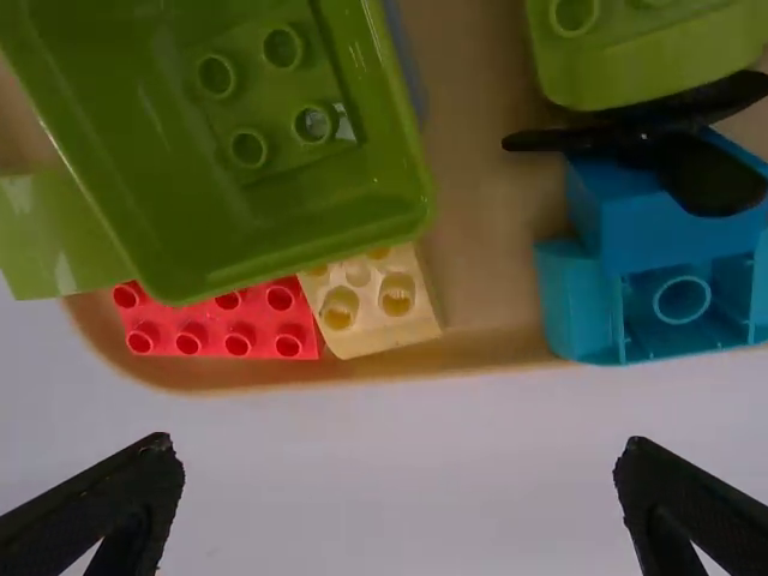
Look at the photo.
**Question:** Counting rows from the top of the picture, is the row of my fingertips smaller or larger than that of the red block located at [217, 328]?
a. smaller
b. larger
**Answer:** b

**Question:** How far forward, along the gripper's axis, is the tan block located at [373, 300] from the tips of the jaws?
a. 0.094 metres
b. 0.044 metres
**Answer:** b

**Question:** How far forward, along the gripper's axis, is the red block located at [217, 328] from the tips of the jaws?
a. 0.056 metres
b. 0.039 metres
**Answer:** a

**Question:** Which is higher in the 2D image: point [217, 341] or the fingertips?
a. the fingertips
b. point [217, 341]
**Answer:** b

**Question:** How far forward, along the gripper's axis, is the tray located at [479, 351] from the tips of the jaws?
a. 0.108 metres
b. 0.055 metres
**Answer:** b

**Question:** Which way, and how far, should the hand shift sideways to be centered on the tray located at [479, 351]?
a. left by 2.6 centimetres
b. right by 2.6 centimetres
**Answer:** b

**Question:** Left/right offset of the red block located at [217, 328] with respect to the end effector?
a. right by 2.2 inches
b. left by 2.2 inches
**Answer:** b

